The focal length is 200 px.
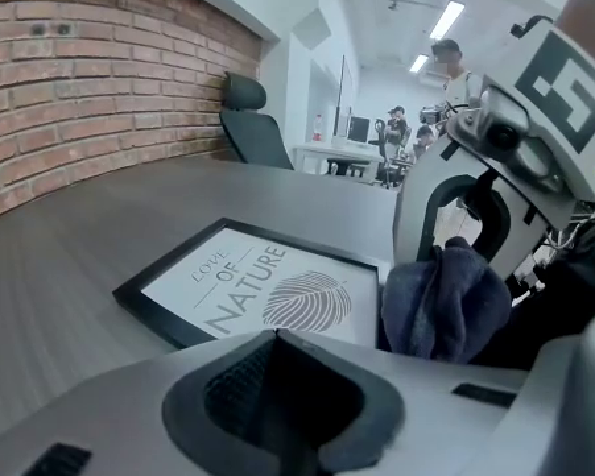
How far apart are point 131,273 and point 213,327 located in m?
0.108

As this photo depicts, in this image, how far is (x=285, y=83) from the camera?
101.9 cm

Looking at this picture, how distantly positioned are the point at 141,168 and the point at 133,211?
1.238 ft

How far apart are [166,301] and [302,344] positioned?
10.4 centimetres

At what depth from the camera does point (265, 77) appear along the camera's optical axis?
1.019 m

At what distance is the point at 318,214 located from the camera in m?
0.312

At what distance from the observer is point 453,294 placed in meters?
0.083

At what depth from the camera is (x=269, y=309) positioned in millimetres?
139

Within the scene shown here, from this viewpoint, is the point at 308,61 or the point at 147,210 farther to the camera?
the point at 308,61

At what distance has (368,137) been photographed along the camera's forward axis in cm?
343.4

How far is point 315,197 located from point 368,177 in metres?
1.054

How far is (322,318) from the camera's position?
139 millimetres

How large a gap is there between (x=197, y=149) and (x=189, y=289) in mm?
848

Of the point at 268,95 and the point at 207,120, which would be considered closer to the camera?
the point at 207,120

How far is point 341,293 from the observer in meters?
0.163

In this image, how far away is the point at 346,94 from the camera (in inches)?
86.07

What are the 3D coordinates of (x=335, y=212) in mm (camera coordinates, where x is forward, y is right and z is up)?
(322, 62, 40)

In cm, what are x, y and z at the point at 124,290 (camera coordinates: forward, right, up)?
(11.9, -13.3, -4.3)

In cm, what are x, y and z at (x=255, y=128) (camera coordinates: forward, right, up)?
(89.9, -19.9, 54.6)

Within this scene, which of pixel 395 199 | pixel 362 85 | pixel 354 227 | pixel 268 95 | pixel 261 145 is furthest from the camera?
pixel 362 85

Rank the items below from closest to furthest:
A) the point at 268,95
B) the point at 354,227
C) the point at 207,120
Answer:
the point at 354,227, the point at 207,120, the point at 268,95

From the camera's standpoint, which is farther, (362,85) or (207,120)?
(362,85)

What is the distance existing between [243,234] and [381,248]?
16.9 centimetres
